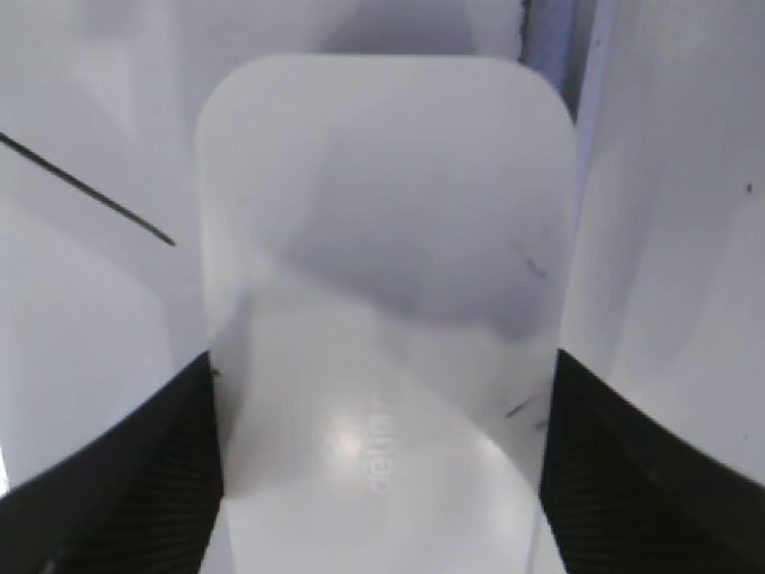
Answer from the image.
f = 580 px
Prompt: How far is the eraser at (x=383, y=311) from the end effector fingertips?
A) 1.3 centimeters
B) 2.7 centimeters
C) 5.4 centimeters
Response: B

